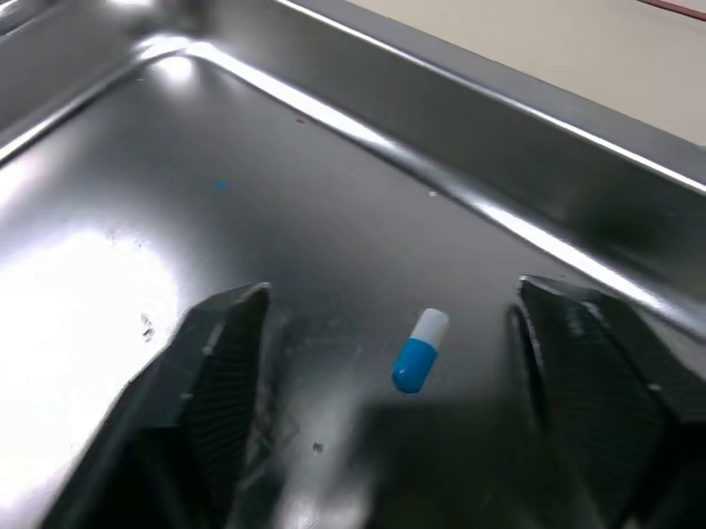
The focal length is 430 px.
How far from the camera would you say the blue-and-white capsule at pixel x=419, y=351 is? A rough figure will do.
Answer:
Roughly 0.10 m.
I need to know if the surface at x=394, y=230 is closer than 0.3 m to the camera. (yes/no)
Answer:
Yes.
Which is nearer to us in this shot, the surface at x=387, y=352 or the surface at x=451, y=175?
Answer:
The surface at x=387, y=352.
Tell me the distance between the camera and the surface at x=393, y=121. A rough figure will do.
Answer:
Roughly 0.13 m.
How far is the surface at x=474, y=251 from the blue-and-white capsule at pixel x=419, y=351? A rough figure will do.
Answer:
Roughly 0.03 m.
